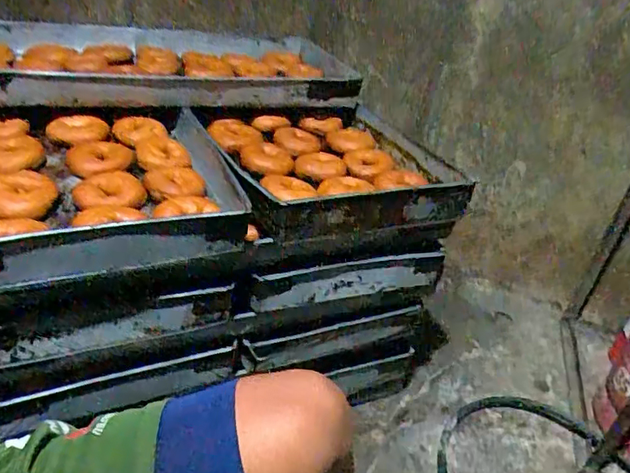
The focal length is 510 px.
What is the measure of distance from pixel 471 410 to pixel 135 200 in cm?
82.9

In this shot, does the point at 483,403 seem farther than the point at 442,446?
Yes

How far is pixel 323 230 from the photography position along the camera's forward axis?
75.0 centimetres

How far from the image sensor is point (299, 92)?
1.025 meters

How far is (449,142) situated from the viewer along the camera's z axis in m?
1.401

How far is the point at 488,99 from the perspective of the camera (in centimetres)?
116.4

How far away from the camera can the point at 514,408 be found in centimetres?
114.2

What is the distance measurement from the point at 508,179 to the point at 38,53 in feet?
3.907

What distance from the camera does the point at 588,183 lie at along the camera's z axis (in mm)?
1333

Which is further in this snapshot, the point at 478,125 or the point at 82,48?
the point at 478,125

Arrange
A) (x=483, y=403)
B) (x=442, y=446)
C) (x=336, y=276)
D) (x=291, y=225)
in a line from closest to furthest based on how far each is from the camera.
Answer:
(x=291, y=225)
(x=336, y=276)
(x=442, y=446)
(x=483, y=403)

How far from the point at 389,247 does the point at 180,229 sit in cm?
35.2

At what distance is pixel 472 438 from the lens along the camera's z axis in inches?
41.36

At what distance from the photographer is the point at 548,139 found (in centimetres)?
125.8

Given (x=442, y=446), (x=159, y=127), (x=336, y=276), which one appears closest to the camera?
(x=336, y=276)

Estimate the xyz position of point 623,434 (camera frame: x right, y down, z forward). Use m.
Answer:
(0.606, 0.391, 1.033)

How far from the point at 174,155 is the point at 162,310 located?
0.926 feet

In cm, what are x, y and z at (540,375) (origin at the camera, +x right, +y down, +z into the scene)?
(55.2, 33.9, 127.6)

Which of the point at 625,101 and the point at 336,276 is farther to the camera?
the point at 625,101

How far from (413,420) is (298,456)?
69.0cm

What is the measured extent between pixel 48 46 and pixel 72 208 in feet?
1.903

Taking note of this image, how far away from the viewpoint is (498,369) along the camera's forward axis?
1.267m

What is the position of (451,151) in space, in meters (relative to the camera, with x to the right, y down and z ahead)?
(0.378, -0.235, 1.439)
